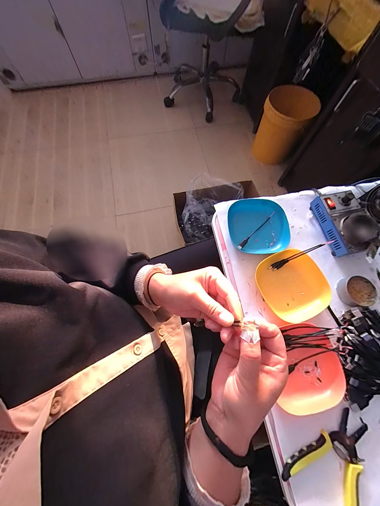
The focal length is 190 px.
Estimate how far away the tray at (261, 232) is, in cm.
44.9
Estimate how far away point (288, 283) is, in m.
0.391
